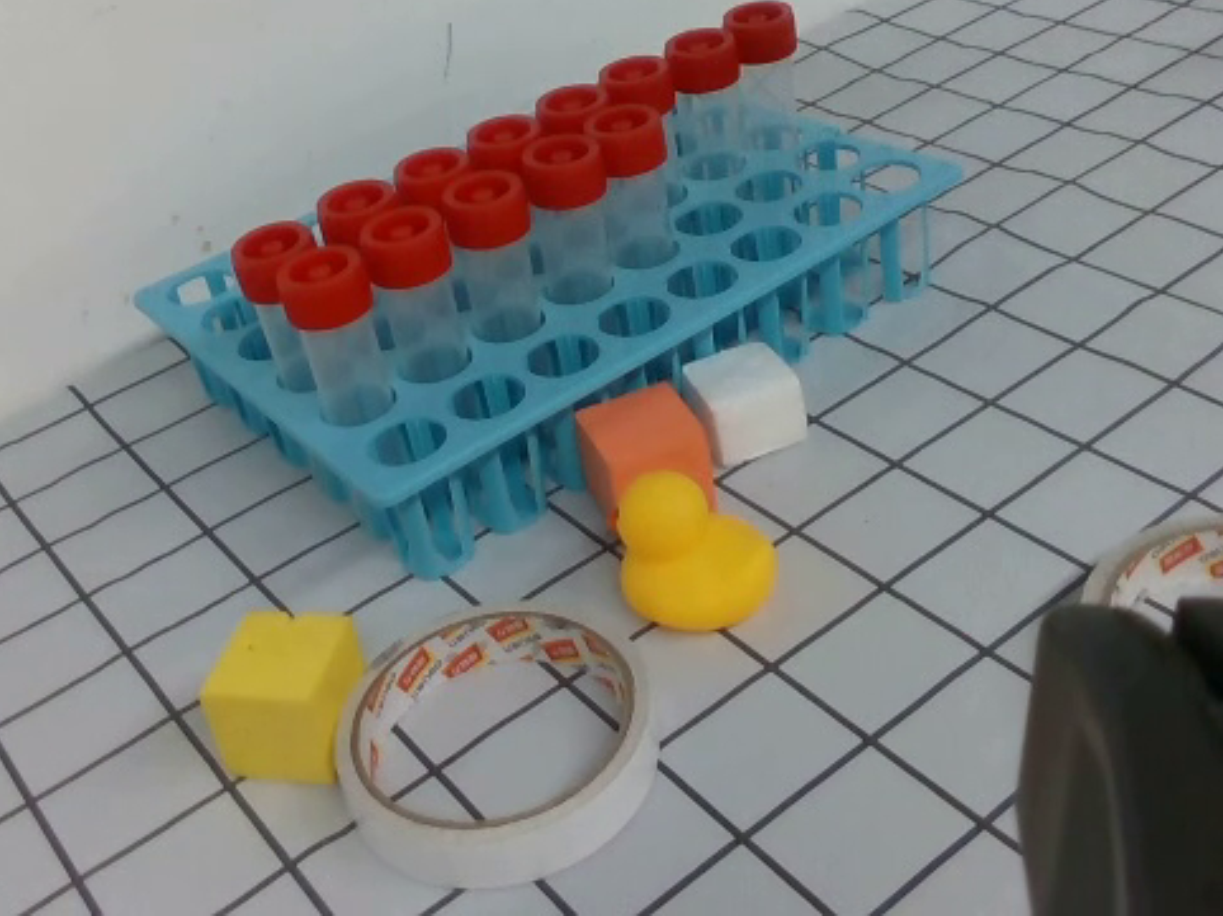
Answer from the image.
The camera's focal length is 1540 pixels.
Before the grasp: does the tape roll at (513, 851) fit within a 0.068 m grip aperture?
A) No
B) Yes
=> A
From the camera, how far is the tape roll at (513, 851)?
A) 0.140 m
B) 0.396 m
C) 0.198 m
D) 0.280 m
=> B
